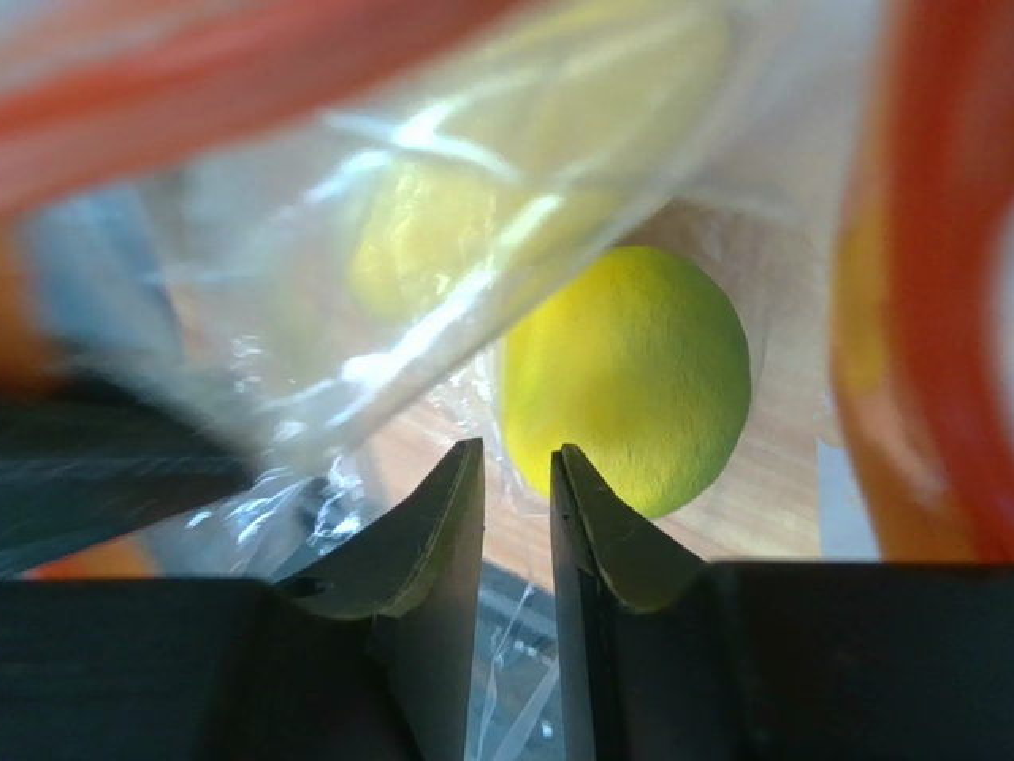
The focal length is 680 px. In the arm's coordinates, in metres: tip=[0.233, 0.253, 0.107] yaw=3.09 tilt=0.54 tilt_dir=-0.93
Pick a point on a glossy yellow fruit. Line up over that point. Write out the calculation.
Glossy yellow fruit: at (625, 373)
Spot straight below the gripper: (579, 363)
Offset right in the picture ≈ 0.013 m
Offset up in the picture ≈ -0.001 m
Picture right, in the arm's axes = (cos(yaw), sin(yaw)) = (cos(3.09), sin(3.09)) = (-0.999, 0.052)
Picture up, in the arm's axes = (-sin(yaw), cos(yaw)) = (-0.052, -0.999)
Move = offset right × picture right + offset up × picture up = 0.013 × (-0.999, 0.052) + (-0.001) × (-0.052, -0.999) = (-0.013, 0.002) m
Goal = tip + move = (0.233, 0.253) + (-0.013, 0.002) = (0.220, 0.255) m
Length of the move = √((-0.013)² + 0.002²) = 0.013 m
Already lined up (within 0.02 m)? 0.013 < 0.02, so yes
